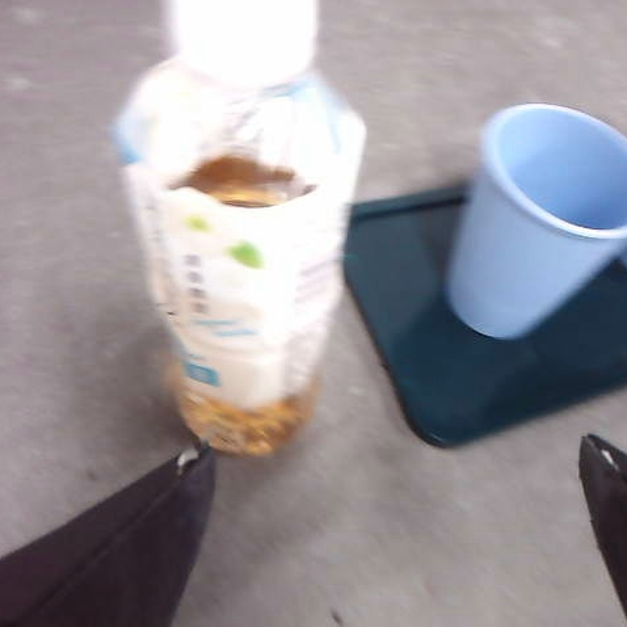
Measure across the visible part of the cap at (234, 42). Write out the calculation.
Physical size ≈ 3.1 cm
Opposite edges: (172, 42), (314, 42)
Size in pixels = 314 - 172 = 142 px
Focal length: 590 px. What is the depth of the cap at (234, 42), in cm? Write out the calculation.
Distance from the camera = focal length · physical size / size in pixels = 590 · 3.1 / 142 = 12.9 cm
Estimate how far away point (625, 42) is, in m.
0.56
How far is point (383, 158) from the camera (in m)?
0.41
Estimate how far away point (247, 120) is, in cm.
14.3
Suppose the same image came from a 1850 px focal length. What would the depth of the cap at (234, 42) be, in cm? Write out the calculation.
Distance from the camera = focal length · physical size / size in pixels = 1850 · 3.1 / 142 = 40.4 cm
